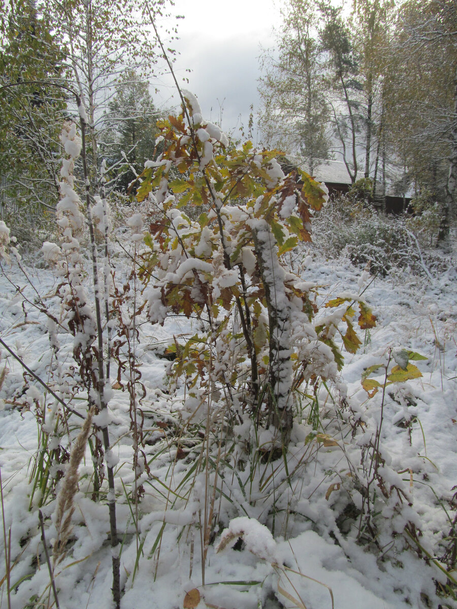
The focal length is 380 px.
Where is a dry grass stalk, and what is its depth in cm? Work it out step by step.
Pixel: (69, 490)
Edge pixels: (55, 564), (90, 408)
Span in the image = √((90 - 55)² + (564 - 408)²) = 160 px
True span ≈ 33.8 cm
Depth = focal length × true span / span in the image = 380 × 33.8 / 160 = 80.3 cm
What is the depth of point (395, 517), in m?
1.145
